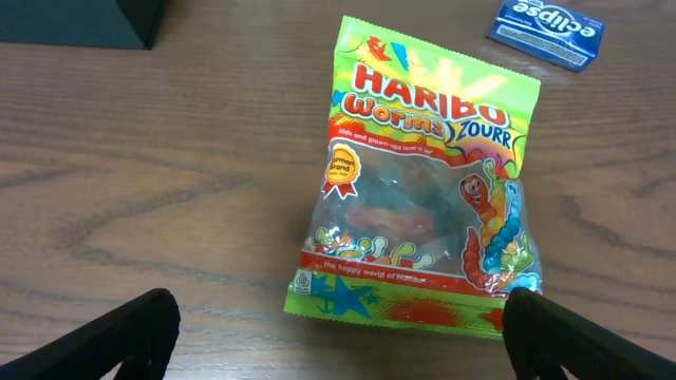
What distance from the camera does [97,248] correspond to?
0.201 m

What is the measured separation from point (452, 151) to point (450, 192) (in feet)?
0.097

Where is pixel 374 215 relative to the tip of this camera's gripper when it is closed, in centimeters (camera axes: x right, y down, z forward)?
(2.1, -2.0, 8.9)

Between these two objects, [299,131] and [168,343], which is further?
[299,131]

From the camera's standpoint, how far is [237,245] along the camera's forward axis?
0.205 m

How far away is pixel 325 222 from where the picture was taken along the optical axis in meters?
0.183

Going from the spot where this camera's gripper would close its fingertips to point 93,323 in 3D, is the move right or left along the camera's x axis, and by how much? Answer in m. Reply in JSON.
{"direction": "left", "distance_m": 0.050}

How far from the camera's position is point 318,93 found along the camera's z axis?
0.249m

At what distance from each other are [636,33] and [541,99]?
11.9 cm

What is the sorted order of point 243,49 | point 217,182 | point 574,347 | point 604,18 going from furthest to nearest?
point 604,18 → point 243,49 → point 217,182 → point 574,347

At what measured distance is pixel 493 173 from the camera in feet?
0.634

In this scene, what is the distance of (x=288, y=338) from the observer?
0.613ft

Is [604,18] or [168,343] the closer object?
[168,343]

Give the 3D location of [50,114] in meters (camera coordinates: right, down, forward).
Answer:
(-0.198, -0.051, 0.235)

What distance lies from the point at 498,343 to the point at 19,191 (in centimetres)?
30.2

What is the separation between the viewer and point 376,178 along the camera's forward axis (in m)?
0.191

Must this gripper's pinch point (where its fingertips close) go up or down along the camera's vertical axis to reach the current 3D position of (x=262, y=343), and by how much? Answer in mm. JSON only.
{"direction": "down", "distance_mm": 49}

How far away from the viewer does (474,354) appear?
0.187 metres

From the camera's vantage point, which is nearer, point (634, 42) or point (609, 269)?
point (609, 269)

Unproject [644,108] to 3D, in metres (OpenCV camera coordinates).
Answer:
(0.232, -0.060, 0.254)

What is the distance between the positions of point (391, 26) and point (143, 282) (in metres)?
0.255

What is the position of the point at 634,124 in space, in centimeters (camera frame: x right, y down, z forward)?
(21.9, -4.7, 24.8)

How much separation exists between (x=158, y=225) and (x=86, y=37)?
0.159 meters

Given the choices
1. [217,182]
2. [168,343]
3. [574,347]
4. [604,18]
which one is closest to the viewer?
[574,347]

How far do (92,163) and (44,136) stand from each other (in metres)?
0.041

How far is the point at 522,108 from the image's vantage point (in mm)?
235

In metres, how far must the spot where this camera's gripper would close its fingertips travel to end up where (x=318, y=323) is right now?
0.104
